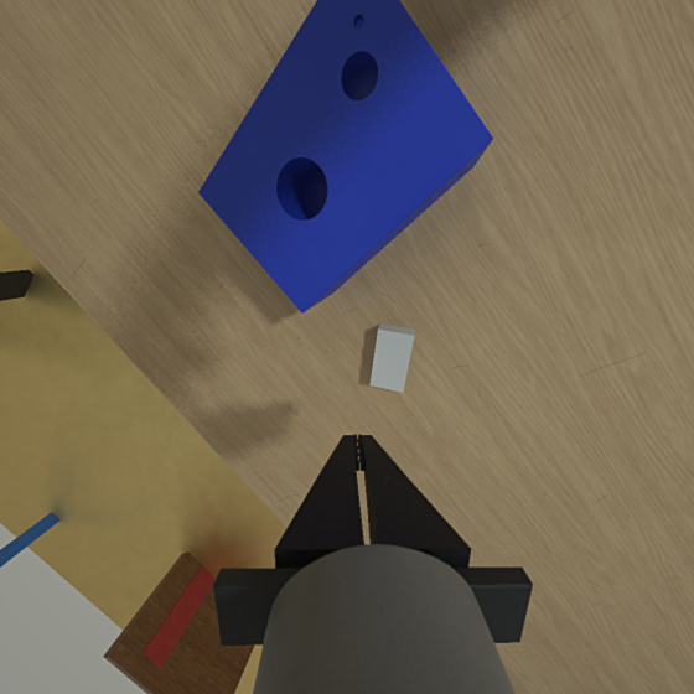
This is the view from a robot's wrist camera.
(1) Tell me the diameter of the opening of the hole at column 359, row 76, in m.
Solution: 0.020
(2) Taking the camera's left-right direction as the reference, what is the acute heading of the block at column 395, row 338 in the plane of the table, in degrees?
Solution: 85
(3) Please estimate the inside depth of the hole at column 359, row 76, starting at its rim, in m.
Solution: 0.015
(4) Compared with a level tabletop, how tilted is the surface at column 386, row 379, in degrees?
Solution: 0
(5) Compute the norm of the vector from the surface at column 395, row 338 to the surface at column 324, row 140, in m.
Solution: 0.153
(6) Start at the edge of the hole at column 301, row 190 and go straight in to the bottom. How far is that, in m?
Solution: 0.042
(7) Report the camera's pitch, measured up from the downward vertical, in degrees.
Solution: 27
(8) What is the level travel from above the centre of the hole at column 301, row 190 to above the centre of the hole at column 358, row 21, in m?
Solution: 0.079
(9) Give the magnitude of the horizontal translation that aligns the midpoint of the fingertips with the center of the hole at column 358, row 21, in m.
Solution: 0.216
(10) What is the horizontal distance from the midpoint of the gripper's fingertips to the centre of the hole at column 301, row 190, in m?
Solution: 0.152
